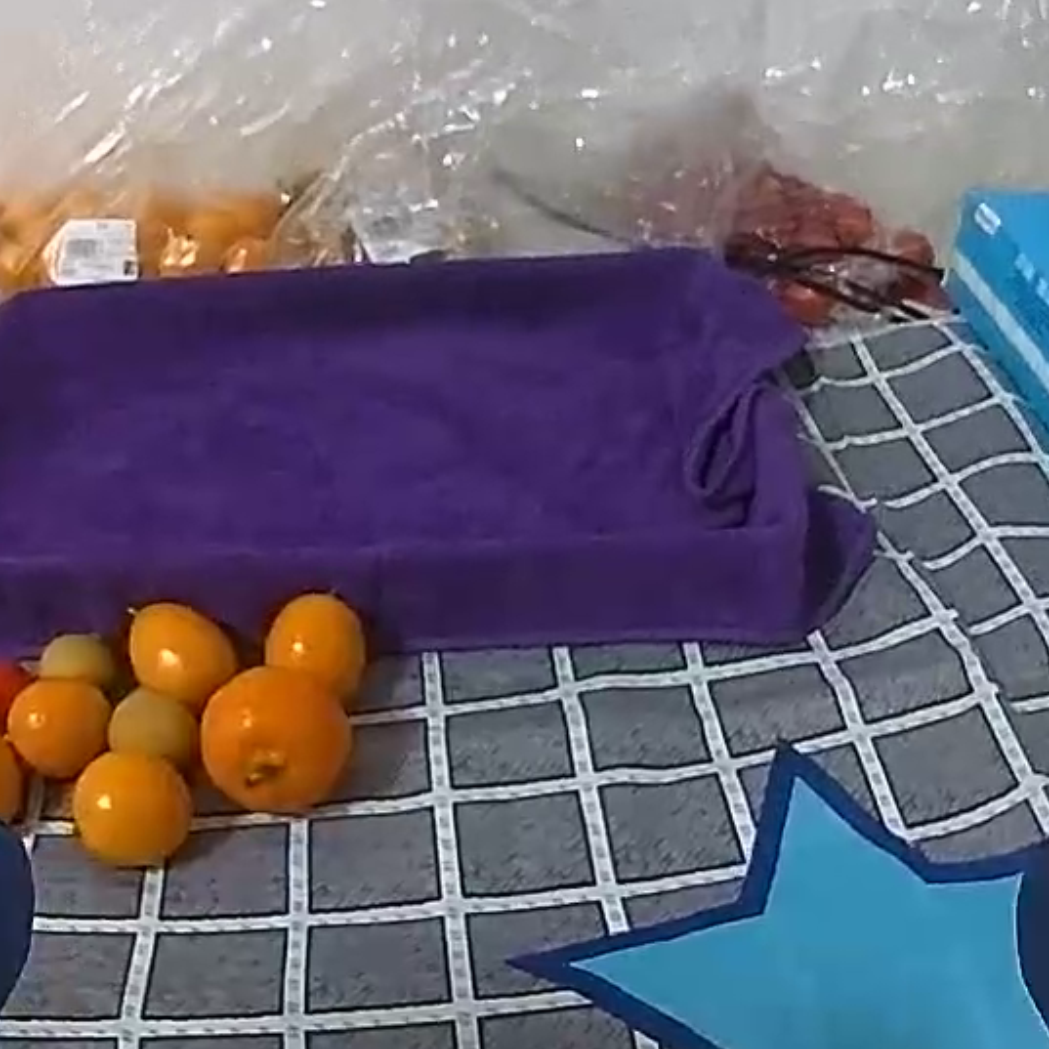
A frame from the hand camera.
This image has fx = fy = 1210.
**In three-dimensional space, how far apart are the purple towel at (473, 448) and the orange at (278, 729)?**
The vector from the purple towel at (473, 448) to the orange at (278, 729) has a length of 0.18 m.

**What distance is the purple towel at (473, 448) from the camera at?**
Relative to the camera, the purple towel at (473, 448) sits at a depth of 0.48 m.

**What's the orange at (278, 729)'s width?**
The real-world width of the orange at (278, 729) is close to 0.04 m.

